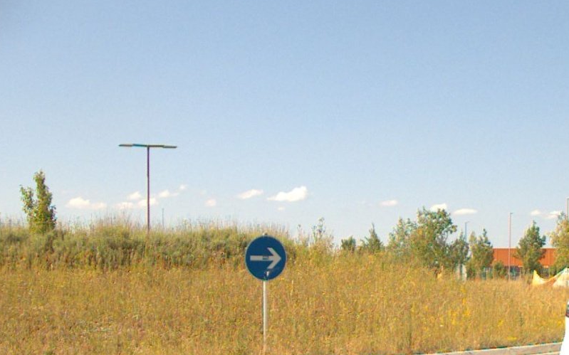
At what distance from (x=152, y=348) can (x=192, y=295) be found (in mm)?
4249

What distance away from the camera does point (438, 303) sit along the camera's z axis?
20.5m

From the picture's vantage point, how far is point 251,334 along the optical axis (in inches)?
647

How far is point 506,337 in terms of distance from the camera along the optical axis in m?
17.2

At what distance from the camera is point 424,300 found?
64.7 feet

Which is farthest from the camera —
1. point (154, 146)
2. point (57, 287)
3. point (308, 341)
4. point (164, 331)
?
point (154, 146)

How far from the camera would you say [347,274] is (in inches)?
868

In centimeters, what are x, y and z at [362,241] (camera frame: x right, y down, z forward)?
(189, 147, 2759)

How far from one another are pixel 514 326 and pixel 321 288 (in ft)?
11.0

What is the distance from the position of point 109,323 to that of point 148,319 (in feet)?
1.88

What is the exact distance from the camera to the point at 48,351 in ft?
46.8

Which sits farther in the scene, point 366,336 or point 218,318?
point 218,318

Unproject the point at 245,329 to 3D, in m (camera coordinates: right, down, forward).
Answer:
(-0.51, 1.91, 15.15)

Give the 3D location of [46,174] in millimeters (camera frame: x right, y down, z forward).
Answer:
(-4826, -43, 23904)

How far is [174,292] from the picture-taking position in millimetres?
18672

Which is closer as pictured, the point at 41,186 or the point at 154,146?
the point at 41,186

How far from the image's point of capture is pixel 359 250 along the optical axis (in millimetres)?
24712

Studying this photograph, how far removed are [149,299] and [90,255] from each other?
2487mm

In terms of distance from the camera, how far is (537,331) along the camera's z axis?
1780 cm

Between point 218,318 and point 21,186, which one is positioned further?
point 21,186

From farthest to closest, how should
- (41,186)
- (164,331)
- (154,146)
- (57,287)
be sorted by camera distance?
(154,146)
(41,186)
(57,287)
(164,331)

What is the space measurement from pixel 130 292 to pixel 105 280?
0.63 metres

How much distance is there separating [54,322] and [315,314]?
395 centimetres
